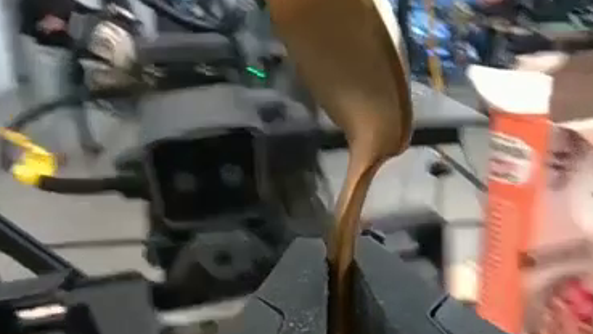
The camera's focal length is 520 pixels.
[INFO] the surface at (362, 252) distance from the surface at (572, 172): 371 millimetres
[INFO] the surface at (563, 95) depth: 412 millimetres
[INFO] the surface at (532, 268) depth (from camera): 431 millimetres
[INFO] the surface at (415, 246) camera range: 223 millimetres
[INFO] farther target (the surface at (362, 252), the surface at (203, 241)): the surface at (203, 241)
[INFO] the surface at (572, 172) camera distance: 405 millimetres
